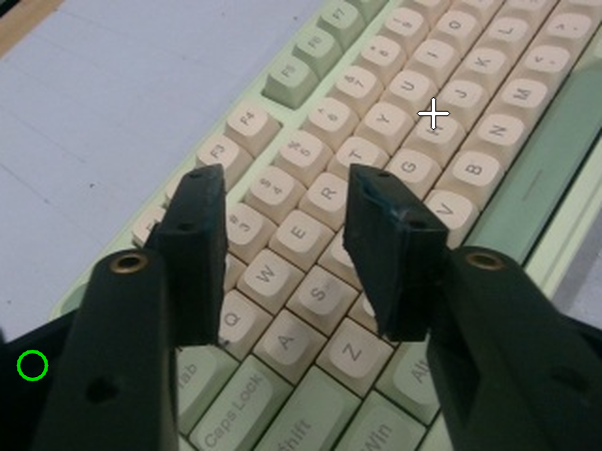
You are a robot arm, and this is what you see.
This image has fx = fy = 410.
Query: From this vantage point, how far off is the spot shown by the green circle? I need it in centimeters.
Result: Maybe 6.3 cm.
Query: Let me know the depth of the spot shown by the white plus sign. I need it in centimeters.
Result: Roughly 16.3 cm.
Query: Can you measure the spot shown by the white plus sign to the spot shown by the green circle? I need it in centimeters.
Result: Looks like 15.3 cm.
